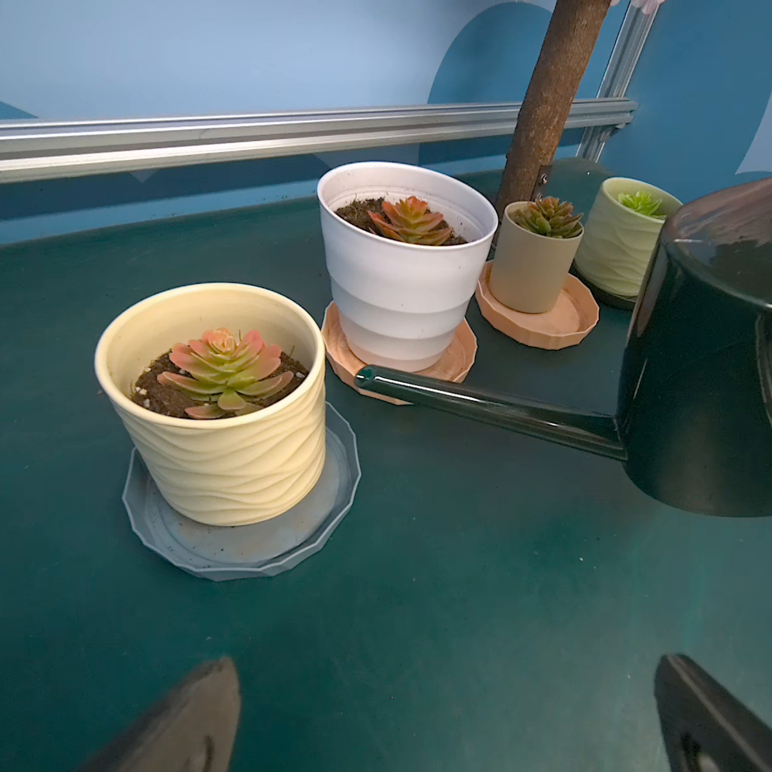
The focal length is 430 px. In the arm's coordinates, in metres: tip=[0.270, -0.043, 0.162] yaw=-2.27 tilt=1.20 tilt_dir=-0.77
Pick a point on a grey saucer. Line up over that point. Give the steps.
Grey saucer: at (240, 558)
Spot straight below the gripper: (393, 745)
Error right in the picture ≈ -0.095 m
Error up in the picture ≈ 0.079 m
Picture right, in the arm's axes = (cos(yaw), sin(yaw)) = (cos(-2.27), sin(-2.27)) = (-0.644, -0.765)
Picture up, in the arm's axes = (-sin(yaw), cos(yaw)) = (0.765, -0.644)
Move = error right * picture right + error up * picture up = -0.095 * (-0.644, -0.765) + 0.079 * (0.765, -0.644) = (0.122, 0.022) m
Target = tip + move = (0.270, -0.043) + (0.122, 0.022) = (0.392, -0.021) m
Length of the move = sqrt(0.122^2 + 0.022^2) = 0.124 m
Lined up already (within 0.02 m)? 0.124 >= 0.02, so no
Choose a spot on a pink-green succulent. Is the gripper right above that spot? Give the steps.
Pink-green succulent: at (226, 368)
Spot straight below the gripper: (393, 745)
Error right in the picture ≈ -0.108 m
Error up in the picture ≈ 0.143 m
Picture right, in the arm's axes = (cos(yaw), sin(yaw)) = (cos(-2.27), sin(-2.27)) = (-0.644, -0.765)
Picture up, in the arm's axes = (-sin(yaw), cos(yaw)) = (0.765, -0.644)
Move = error right * picture right + error up * picture up = -0.108 * (-0.644, -0.765) + 0.143 * (0.765, -0.644) = (0.179, -0.009) m
Target = tip + move = (0.270, -0.043) + (0.179, -0.009) = (0.449, -0.052) m
Length of the move = sqrt(0.179^2 + (-0.009)^2) = 0.179 m
Lined up (within 0.02 m)? 0.179 >= 0.02, so no
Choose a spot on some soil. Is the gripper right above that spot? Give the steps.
Soil: at (158, 397)
Spot straight below the gripper: (393, 745)
Error right in the picture ≈ -0.139 m
Error up in the picture ≈ 0.128 m
Picture right, in the arm's axes = (cos(yaw), sin(yaw)) = (cos(-2.27), sin(-2.27)) = (-0.644, -0.765)
Picture up, in the arm's axes = (-sin(yaw), cos(yaw)) = (0.765, -0.644)
Move = error right * picture right + error up * picture up = -0.139 * (-0.644, -0.765) + 0.128 * (0.765, -0.644) = (0.187, 0.024) m
Target = tip + move = (0.270, -0.043) + (0.187, 0.024) = (0.457, -0.019) m
Length of the move = sqrt(0.187^2 + 0.024^2) = 0.189 m
Lined up (within 0.02 m)? 0.189 >= 0.02, so no
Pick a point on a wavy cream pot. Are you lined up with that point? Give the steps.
Wavy cream pot: at (231, 462)
Spot straight below the gripper: (393, 745)
Error right in the picture ≈ -0.094 m
Error up in the picture ≈ 0.098 m
Picture right, in the arm's axes = (cos(yaw), sin(yaw)) = (cos(-2.27), sin(-2.27)) = (-0.644, -0.765)
Picture up, in the arm's axes = (-sin(yaw), cos(yaw)) = (0.765, -0.644)
Move = error right * picture right + error up * picture up = -0.094 * (-0.644, -0.765) + 0.098 * (0.765, -0.644) = (0.136, 0.009) m
Target = tip + move = (0.270, -0.043) + (0.136, 0.009) = (0.406, -0.034) m
Length of the move = sqrt(0.136^2 + 0.009^2) = 0.136 m
Lined up (within 0.02 m)? 0.136 >= 0.02, so no
